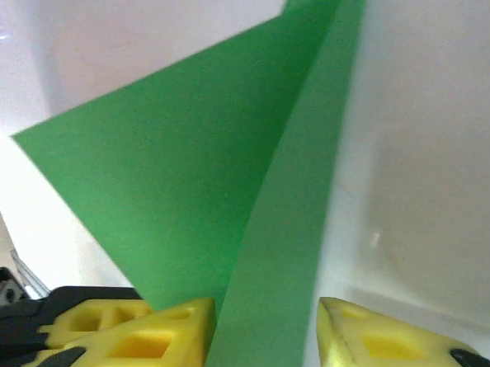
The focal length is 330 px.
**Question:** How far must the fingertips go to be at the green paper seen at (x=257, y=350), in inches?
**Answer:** around 0.6 inches

